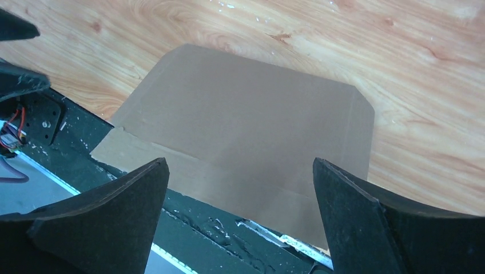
left/right distance from the fingertips to the cardboard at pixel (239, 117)
(in meters) Answer in a sentence. The lateral shift required before the jaws line up with the cardboard is 0.006m to the right.
Question for the scene: gripper goes 0.09m ahead in its facing direction — is the cardboard still beyond it? Reply YES or NO. NO
